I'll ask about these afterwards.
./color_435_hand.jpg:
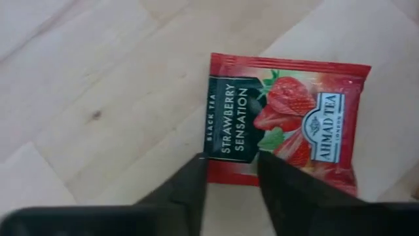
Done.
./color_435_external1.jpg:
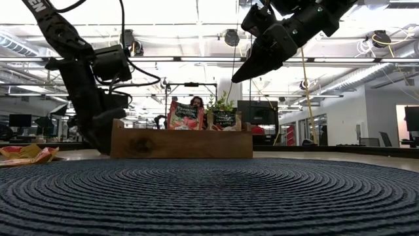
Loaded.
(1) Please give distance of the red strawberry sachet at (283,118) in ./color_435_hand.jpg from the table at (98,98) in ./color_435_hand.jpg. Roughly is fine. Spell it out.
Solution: eight centimetres
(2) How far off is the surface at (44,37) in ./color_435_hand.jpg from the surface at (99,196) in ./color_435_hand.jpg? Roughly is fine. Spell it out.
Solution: eight centimetres
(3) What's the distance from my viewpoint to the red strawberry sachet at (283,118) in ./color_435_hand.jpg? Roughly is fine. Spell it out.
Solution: eight centimetres
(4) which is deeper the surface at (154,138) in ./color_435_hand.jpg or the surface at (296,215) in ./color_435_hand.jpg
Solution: the surface at (154,138) in ./color_435_hand.jpg
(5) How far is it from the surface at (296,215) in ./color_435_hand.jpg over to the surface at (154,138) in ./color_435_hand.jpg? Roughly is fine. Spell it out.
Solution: six centimetres
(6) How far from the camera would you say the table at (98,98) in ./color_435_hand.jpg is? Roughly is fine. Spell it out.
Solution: nine centimetres
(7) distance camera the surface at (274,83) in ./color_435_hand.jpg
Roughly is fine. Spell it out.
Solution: eight centimetres
